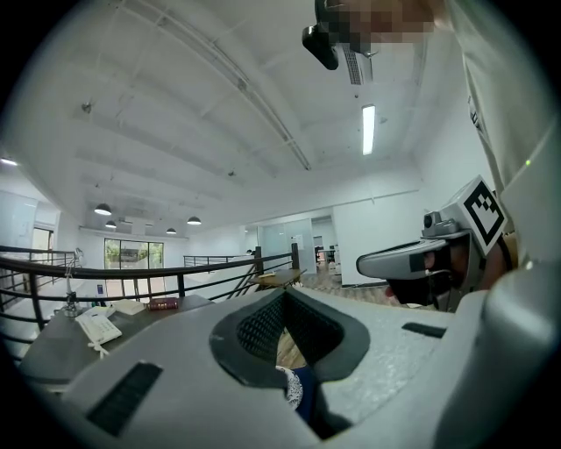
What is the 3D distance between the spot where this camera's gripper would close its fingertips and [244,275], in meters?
2.147

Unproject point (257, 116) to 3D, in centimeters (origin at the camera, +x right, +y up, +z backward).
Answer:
(-45.9, 211.9, -218.3)

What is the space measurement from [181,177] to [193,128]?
222.4cm

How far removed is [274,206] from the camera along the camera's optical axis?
14.008ft

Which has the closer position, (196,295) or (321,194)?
(196,295)

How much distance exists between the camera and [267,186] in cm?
450.0

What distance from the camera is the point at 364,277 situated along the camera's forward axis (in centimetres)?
279.6

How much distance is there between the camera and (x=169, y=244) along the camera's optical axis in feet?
19.083

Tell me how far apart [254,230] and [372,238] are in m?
4.847

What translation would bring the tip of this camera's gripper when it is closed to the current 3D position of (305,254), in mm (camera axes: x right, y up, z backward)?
(1045, -1297, -5298)

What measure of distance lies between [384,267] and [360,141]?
147.20 inches

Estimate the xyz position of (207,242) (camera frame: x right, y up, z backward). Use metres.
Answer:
(-3.625, -0.982, -6.025)

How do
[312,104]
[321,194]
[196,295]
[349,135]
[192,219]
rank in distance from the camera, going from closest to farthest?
[196,295]
[312,104]
[349,135]
[321,194]
[192,219]

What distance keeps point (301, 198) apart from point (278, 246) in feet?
9.406

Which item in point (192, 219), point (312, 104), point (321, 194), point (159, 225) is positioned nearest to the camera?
point (312, 104)

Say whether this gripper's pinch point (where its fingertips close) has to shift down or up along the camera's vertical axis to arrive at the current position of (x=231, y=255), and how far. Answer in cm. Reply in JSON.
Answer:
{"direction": "down", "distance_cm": 131.9}

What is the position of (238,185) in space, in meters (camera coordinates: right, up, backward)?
(-1.598, 1.436, -4.849)

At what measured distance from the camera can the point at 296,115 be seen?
6.951ft

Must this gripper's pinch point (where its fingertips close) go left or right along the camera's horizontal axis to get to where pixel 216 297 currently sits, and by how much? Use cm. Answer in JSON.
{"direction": "left", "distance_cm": 81.5}

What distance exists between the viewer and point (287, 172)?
4198 mm

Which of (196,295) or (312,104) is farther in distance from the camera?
(312,104)

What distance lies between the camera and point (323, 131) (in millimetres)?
2489

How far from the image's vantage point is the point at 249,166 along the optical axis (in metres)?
3.793

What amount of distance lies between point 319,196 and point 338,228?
1.024 metres

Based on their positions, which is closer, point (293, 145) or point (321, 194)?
point (293, 145)

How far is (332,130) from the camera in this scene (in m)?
2.437

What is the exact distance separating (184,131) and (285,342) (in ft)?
13.746
